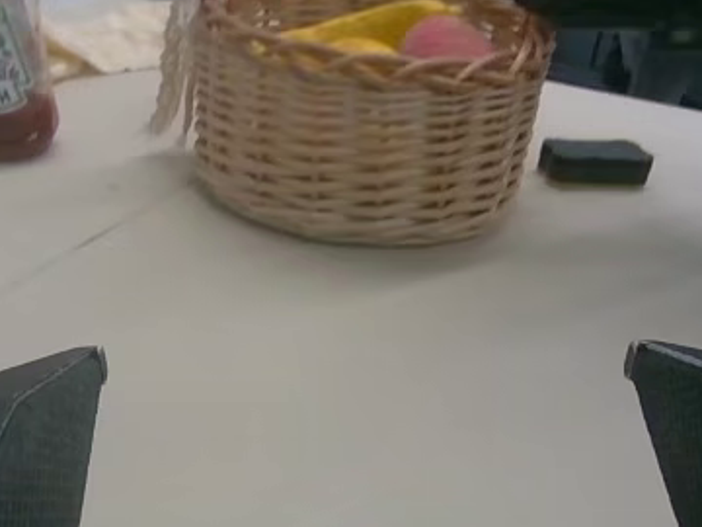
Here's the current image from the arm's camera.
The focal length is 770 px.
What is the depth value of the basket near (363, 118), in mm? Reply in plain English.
371 millimetres.
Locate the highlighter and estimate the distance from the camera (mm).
I can't spot any highlighter.
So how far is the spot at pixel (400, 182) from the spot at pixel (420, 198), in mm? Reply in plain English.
I'd say 14 millimetres.
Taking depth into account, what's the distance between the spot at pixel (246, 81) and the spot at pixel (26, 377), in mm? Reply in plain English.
It's about 322 millimetres.
